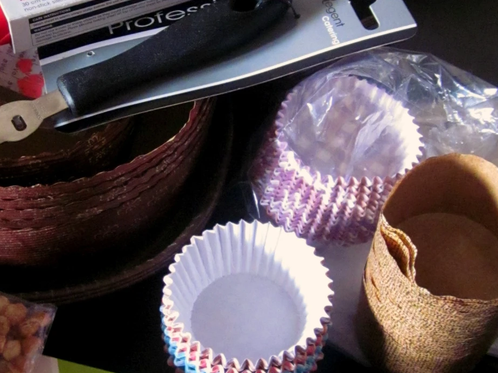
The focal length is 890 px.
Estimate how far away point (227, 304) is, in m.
0.59
